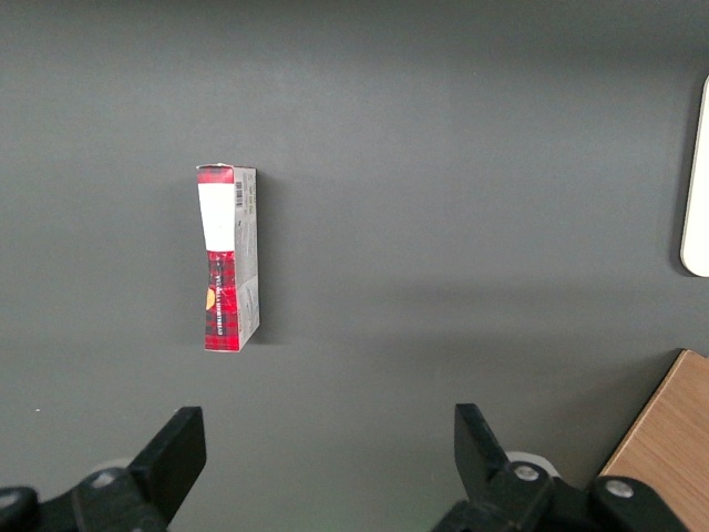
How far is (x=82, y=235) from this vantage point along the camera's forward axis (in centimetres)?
55.3

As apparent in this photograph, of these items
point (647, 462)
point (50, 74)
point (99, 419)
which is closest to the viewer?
point (50, 74)

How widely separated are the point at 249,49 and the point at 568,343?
558 mm

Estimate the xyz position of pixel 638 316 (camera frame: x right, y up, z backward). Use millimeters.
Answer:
(381, -60, -579)

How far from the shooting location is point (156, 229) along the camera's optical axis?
0.552 metres

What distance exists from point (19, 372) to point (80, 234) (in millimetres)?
222

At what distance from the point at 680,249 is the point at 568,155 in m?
0.200

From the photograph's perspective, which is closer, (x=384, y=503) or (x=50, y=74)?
(x=50, y=74)

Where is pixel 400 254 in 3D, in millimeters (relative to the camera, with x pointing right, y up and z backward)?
(56, 23, -560)

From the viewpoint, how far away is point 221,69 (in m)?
0.513

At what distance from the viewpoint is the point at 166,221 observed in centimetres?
54.9

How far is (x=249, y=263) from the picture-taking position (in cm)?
51.5

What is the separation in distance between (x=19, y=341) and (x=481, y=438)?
0.683 meters

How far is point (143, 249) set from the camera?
0.557 meters

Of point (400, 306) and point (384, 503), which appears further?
point (384, 503)

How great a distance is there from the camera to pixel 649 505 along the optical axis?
0.087m

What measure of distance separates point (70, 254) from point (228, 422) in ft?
1.018

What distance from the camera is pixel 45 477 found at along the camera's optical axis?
629 mm

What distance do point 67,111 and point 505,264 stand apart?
1.910 ft

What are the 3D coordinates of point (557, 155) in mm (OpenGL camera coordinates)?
(250, 145, -534)

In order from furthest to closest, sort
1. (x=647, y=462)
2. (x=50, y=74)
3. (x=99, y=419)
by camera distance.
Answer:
1. (x=99, y=419)
2. (x=647, y=462)
3. (x=50, y=74)

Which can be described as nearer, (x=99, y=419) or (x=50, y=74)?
(x=50, y=74)

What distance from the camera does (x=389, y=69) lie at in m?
0.513
